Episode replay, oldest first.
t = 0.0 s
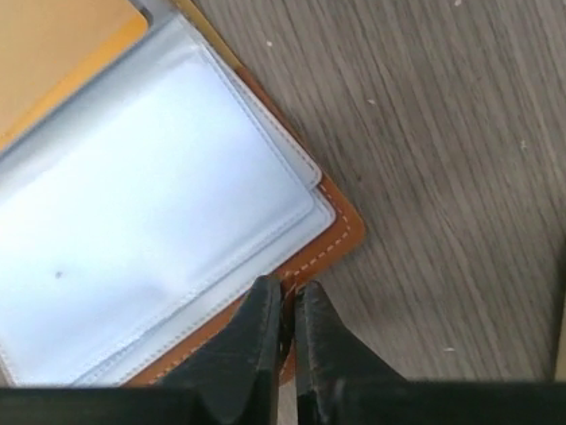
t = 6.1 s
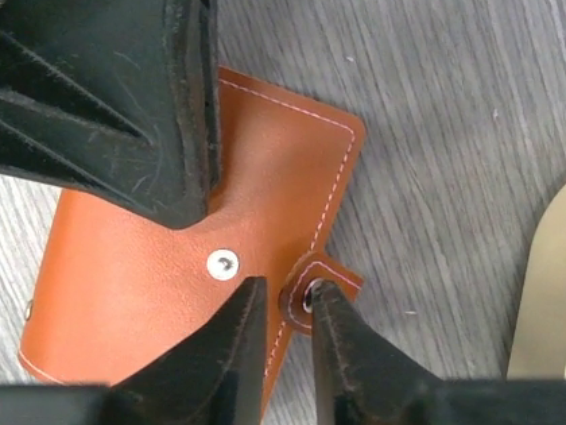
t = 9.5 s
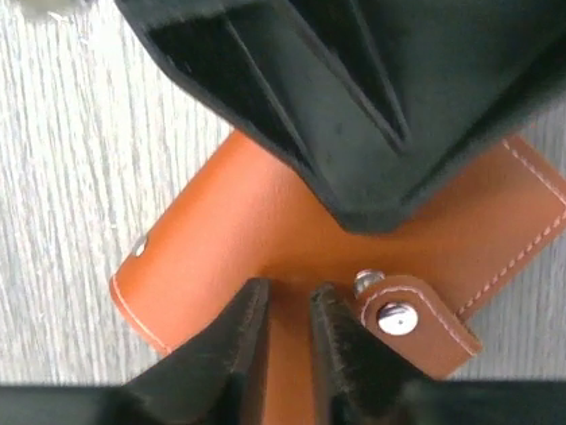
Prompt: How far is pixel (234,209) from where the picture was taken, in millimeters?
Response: approximately 147 mm

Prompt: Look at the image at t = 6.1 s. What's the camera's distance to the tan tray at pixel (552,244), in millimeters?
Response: approximately 154 mm

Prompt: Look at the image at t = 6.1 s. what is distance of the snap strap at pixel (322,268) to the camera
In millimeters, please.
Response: approximately 166 mm

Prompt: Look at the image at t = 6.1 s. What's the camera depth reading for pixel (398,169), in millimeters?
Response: approximately 175 mm

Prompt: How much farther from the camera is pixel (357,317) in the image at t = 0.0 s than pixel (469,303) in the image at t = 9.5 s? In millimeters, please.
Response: 31 mm

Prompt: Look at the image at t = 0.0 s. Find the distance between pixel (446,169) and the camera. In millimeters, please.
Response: approximately 168 mm

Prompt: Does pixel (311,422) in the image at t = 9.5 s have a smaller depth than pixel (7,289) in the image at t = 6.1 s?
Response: yes

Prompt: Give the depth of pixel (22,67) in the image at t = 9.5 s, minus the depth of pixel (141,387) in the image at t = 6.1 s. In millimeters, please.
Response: 80 mm

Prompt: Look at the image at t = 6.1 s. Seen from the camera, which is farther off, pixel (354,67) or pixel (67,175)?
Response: pixel (354,67)

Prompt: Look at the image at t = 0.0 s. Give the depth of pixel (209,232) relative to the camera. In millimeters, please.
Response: approximately 156 mm

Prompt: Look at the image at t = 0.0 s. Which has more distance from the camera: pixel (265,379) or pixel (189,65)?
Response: pixel (189,65)

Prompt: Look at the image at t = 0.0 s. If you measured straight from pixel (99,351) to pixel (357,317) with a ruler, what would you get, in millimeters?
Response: approximately 75 mm

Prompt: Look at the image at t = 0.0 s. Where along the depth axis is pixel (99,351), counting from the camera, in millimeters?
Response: approximately 159 mm

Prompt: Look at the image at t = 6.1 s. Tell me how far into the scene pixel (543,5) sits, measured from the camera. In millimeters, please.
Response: approximately 164 mm

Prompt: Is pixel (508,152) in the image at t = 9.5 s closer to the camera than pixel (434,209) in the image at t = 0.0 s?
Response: yes

